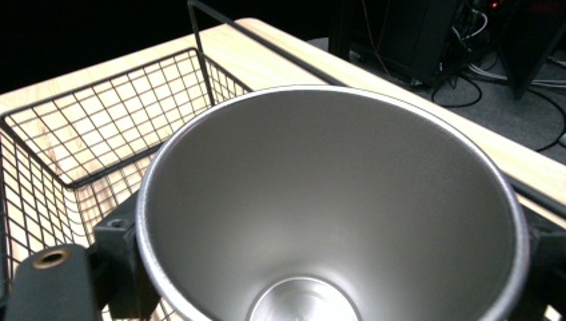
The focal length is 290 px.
Which is further into the scene, the point at (x=87, y=199) or the point at (x=399, y=230)?
A) the point at (x=399, y=230)
B) the point at (x=87, y=199)
=> B) the point at (x=87, y=199)
I want the one farther from the camera, the point at (x=341, y=67) or the point at (x=478, y=237).
A) the point at (x=478, y=237)
B) the point at (x=341, y=67)
=> B) the point at (x=341, y=67)
What is the distance between the camera and the point at (x=200, y=258)?
A) 42.3 cm
B) 14.1 cm
C) 8.1 cm
D) 24.4 cm
=> C) 8.1 cm
What's the distance from my viewpoint to the point at (x=510, y=165)?
A) 79.5 cm
B) 35.4 cm
C) 23.7 cm
D) 53.1 cm
=> C) 23.7 cm
